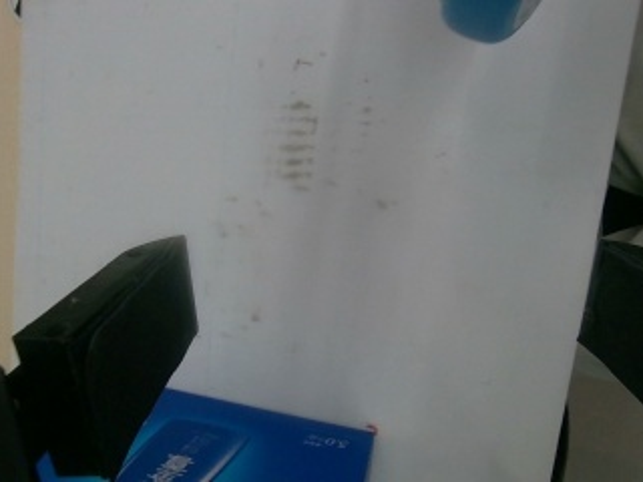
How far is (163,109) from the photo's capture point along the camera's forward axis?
1.242ft

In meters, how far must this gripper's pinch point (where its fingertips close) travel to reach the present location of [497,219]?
0.245

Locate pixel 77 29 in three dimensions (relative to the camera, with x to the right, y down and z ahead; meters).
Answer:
(-0.213, -0.186, 0.391)

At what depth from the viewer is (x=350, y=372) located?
1.183ft

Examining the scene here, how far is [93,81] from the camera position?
0.392 meters

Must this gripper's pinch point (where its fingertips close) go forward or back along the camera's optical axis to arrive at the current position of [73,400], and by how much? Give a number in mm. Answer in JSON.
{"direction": "back", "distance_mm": 48}

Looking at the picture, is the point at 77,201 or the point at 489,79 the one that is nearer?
the point at 489,79

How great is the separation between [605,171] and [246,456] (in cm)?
33.2

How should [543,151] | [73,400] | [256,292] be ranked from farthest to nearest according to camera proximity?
[256,292]
[543,151]
[73,400]

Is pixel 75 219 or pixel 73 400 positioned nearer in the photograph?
pixel 73 400

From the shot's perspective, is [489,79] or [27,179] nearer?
[489,79]

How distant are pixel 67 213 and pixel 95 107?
0.328 feet

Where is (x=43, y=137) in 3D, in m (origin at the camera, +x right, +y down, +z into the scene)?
(-0.252, -0.094, 0.408)

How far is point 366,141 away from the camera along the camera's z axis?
34.2 cm

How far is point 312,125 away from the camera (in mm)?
351

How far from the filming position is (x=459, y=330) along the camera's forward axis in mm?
339

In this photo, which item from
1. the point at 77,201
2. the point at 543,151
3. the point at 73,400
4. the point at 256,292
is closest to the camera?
the point at 73,400

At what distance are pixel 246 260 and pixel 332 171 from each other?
10.4 cm

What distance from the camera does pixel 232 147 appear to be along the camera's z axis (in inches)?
14.47

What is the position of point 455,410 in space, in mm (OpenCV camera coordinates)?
(108, 137, 345)

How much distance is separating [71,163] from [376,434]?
35.9cm

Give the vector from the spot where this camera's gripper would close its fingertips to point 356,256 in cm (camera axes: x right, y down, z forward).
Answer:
(1.3, 0.5, 23.9)

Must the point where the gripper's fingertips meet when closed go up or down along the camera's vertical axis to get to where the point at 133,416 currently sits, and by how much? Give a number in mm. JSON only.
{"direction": "down", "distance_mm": 23}

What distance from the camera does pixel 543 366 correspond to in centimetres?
32.7

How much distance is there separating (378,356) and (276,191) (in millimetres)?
159

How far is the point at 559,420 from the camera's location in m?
0.328

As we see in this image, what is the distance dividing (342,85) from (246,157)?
98mm
